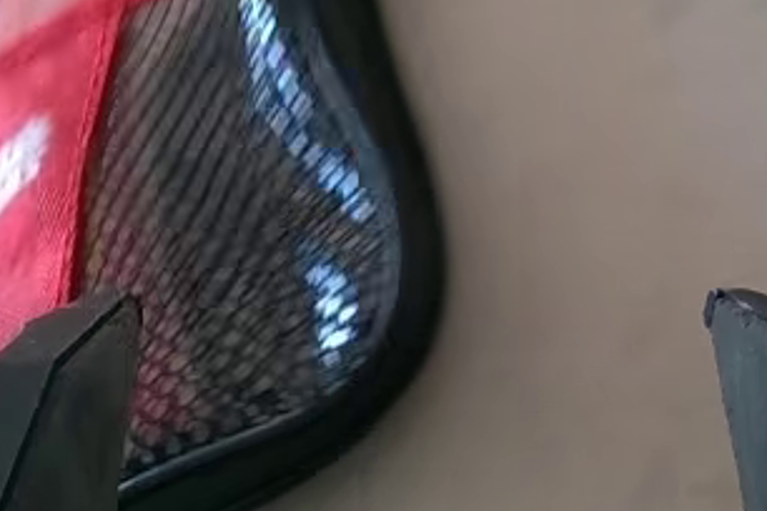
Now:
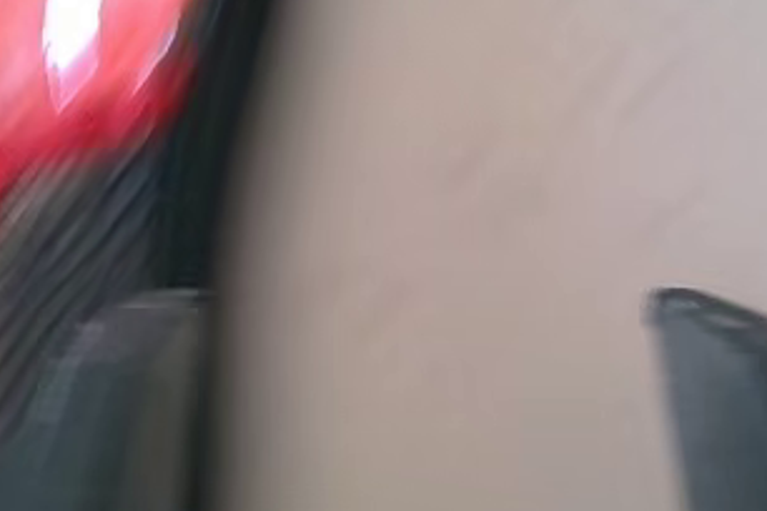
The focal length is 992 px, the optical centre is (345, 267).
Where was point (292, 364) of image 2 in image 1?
out of view
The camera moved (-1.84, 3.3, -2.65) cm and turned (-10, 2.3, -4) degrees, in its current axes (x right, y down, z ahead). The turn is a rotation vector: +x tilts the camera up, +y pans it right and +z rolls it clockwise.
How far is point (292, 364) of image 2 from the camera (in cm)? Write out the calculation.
Match in image 1: out of view, so can't triangulate
Depth ≈ 19.7 cm
